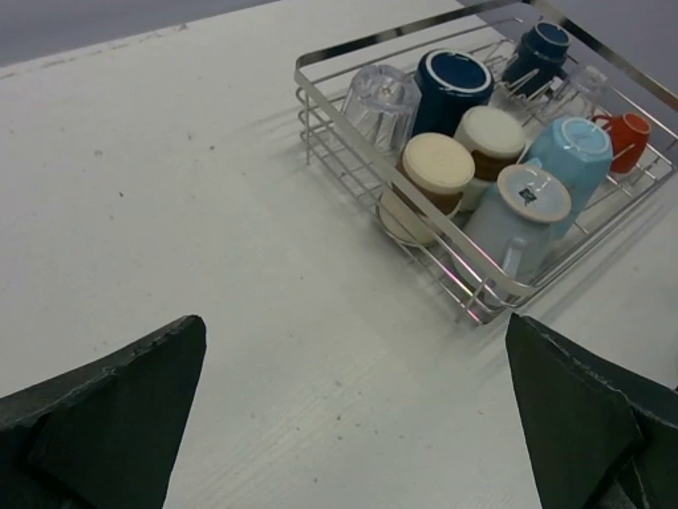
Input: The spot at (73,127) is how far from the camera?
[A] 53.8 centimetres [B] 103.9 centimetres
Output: [A] 53.8 centimetres
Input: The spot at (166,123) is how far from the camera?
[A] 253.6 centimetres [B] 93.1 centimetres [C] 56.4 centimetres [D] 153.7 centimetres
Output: [C] 56.4 centimetres
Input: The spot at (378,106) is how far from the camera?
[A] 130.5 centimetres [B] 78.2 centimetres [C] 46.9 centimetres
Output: [C] 46.9 centimetres
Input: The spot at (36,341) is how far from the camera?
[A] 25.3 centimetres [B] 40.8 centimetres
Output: [B] 40.8 centimetres
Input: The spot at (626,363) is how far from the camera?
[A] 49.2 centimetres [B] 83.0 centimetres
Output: [A] 49.2 centimetres
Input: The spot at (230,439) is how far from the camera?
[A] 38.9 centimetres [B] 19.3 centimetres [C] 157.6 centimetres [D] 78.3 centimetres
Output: [A] 38.9 centimetres
